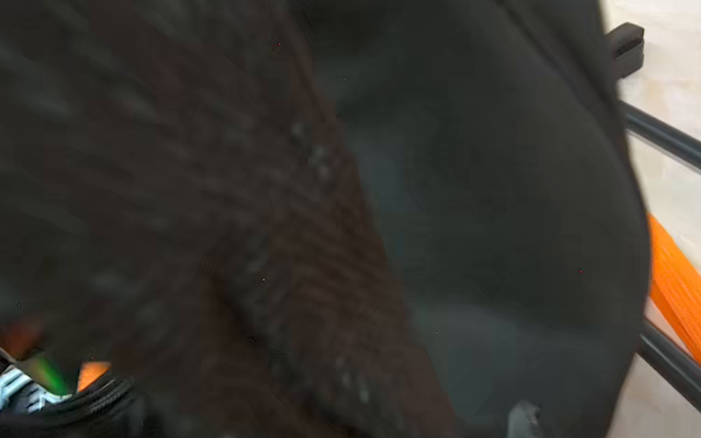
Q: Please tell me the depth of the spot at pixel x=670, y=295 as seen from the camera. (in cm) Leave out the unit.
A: 29.4
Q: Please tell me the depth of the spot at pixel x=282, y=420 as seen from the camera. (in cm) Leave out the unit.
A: 7.5
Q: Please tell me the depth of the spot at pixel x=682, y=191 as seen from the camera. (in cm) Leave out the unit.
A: 37.4
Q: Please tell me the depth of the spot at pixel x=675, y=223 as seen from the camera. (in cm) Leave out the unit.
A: 35.8
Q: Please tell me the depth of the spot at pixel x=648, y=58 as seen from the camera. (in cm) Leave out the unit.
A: 49.0
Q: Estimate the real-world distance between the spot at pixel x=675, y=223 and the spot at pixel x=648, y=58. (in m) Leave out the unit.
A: 0.229
